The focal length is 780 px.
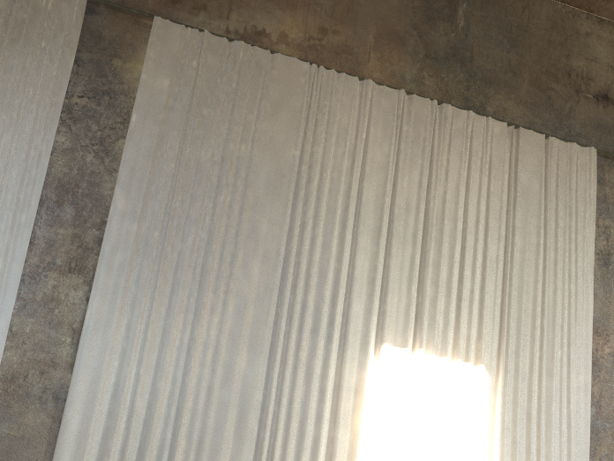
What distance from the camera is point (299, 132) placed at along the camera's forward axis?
39.6 ft

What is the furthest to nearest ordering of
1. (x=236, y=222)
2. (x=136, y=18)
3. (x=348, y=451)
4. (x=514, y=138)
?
(x=514, y=138) → (x=136, y=18) → (x=236, y=222) → (x=348, y=451)

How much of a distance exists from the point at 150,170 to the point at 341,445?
4.69 m

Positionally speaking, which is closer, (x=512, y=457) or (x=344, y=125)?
(x=512, y=457)

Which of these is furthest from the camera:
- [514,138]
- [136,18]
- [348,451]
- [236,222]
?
[514,138]

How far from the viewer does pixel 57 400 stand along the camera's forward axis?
9634 millimetres

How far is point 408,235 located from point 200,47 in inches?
166

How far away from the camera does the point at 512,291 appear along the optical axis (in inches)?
483

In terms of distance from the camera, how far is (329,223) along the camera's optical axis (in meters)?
11.7

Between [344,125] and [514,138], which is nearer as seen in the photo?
[344,125]

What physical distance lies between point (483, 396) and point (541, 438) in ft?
3.53

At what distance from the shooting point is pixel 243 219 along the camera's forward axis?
11.2 m

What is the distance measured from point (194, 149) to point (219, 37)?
1935 mm

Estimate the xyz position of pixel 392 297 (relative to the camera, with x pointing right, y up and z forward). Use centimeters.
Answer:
(126, -99, 1153)

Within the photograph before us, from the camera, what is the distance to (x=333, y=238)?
11.6 metres

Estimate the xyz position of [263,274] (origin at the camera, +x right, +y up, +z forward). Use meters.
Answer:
(-0.62, -0.62, 11.04)

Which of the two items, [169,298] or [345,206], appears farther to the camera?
[345,206]

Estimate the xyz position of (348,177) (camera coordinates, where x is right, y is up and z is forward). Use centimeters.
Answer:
(62, 78, 1209)

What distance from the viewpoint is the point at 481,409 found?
1134 centimetres

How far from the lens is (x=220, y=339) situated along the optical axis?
10.5 meters

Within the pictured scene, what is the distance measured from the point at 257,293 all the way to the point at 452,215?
11.5ft

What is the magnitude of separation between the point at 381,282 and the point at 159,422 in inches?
156

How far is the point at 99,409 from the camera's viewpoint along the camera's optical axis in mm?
9580
